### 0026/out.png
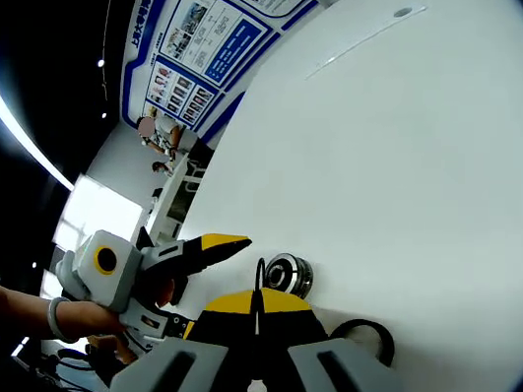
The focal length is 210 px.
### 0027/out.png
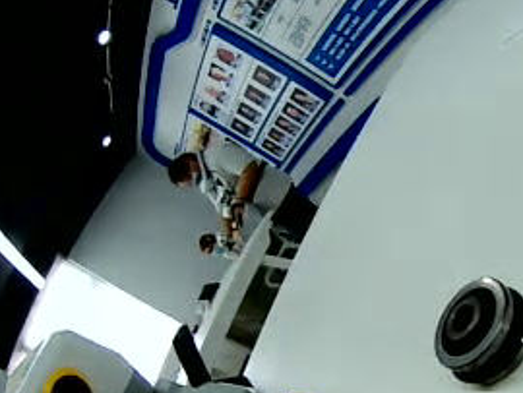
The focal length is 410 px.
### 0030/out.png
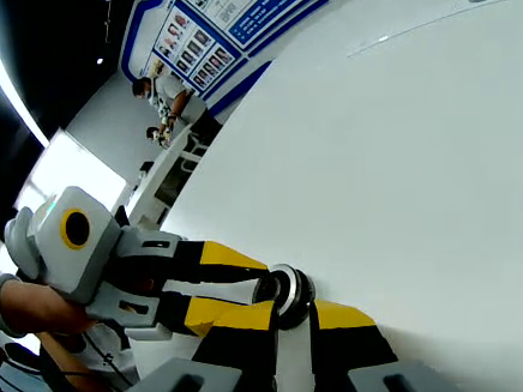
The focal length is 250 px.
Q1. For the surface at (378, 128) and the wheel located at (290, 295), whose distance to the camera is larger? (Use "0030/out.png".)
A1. the surface at (378, 128)

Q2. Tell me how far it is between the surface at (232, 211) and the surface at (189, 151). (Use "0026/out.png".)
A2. 2.05 m

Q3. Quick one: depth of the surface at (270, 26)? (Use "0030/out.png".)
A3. 2.08 m

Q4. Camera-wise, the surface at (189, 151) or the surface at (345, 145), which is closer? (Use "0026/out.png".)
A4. the surface at (345, 145)

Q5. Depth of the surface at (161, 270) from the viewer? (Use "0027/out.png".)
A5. 4.42 m

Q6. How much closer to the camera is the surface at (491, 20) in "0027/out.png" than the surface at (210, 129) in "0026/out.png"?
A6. 2.92 m

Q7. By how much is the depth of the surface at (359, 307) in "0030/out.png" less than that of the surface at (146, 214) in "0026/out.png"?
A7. 3.70 m

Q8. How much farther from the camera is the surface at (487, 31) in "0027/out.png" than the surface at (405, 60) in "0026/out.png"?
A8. 0.31 m

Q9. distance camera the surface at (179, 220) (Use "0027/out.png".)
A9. 4.65 m

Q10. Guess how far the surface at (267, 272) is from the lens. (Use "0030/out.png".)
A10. 0.16 m

